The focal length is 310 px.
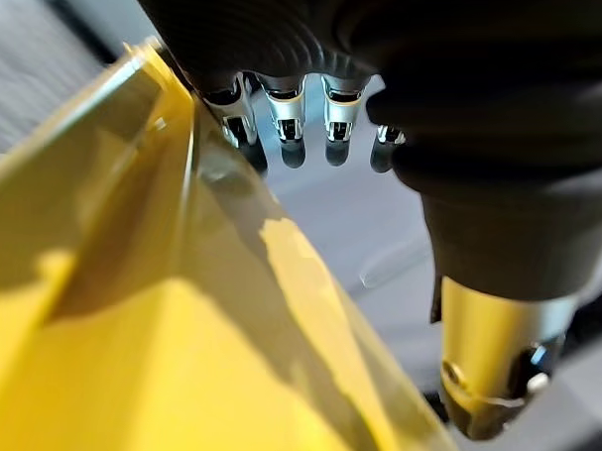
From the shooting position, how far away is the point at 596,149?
0.055 meters

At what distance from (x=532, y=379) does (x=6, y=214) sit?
0.617ft

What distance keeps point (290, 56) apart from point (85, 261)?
88 millimetres

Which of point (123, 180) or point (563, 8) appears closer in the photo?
point (563, 8)

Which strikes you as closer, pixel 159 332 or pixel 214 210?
pixel 159 332

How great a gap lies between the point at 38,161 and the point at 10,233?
0.077 ft

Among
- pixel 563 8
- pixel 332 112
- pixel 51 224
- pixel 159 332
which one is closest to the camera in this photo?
pixel 563 8

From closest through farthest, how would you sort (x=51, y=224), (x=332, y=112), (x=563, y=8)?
(x=563, y=8) → (x=51, y=224) → (x=332, y=112)

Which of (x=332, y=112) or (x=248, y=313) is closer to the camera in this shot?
(x=248, y=313)

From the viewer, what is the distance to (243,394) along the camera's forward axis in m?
0.079

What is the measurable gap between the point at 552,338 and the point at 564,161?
2.39 inches

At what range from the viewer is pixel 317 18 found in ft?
0.230

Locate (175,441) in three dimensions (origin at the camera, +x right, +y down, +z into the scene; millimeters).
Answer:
(-28, 47, 66)

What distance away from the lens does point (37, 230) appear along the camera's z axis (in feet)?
0.322

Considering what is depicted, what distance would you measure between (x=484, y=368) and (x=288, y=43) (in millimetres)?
121

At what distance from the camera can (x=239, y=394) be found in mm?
79

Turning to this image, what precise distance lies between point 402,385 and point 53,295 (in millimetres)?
127

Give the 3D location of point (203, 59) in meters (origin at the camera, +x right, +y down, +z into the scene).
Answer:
(-0.030, -0.051, 0.099)

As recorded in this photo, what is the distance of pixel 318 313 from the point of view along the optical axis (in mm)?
110

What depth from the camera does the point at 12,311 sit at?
0.279 feet

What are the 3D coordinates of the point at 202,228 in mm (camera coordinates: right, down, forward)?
(-32, 1, 103)

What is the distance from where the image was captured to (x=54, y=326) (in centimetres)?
8.6

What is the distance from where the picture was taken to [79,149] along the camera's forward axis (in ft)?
0.329
